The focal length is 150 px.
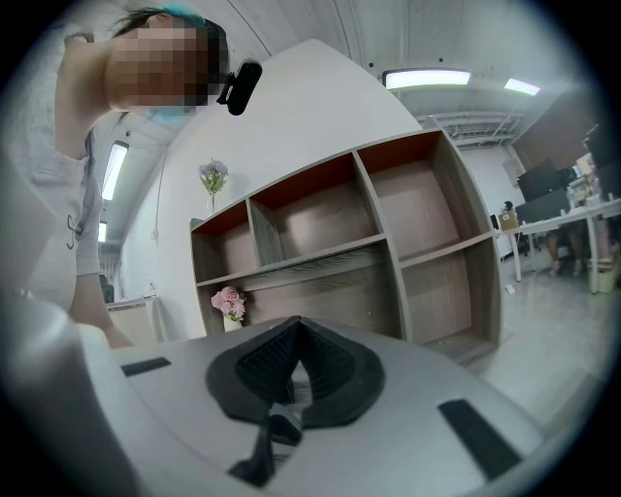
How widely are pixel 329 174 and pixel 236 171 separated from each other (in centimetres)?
50.8

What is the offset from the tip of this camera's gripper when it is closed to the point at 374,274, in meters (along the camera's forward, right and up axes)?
(0.278, 0.206, -0.021)

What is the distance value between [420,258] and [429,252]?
0.16 meters

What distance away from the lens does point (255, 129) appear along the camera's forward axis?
2.011 feet

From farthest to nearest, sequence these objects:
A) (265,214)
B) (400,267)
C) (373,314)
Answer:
(265,214) > (373,314) > (400,267)

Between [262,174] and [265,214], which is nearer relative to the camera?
[265,214]

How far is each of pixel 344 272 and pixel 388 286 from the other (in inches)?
5.12

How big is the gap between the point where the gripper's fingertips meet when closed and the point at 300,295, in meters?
0.37

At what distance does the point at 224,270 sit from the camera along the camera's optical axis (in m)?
0.58

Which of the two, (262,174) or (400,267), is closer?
(400,267)

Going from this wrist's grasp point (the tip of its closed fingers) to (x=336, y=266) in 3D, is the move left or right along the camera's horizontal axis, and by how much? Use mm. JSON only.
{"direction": "right", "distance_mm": 101}

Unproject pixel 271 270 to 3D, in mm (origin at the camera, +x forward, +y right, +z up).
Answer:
(386, -87, -60)

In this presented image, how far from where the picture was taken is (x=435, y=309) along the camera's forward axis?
12.48 inches

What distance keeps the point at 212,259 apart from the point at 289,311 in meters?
0.38

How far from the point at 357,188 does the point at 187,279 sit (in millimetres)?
987

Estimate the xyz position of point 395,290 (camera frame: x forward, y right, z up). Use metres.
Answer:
(0.283, 0.201, -0.094)

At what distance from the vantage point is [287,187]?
1.298 ft

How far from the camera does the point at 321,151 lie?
0.48m

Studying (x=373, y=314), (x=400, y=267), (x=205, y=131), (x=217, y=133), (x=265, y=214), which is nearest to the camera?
(x=400, y=267)

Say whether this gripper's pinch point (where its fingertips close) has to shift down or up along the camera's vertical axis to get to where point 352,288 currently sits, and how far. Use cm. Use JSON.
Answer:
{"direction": "down", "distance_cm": 6.6}

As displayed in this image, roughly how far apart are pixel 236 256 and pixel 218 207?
0.29 metres

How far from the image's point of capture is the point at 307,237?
0.47m

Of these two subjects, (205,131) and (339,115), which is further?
(205,131)

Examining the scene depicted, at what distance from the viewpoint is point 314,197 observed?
459 millimetres

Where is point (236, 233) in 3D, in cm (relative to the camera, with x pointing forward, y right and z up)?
(57.0, -27.6, 6.0)

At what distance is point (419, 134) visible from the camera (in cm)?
24.3

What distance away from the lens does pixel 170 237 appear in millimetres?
865
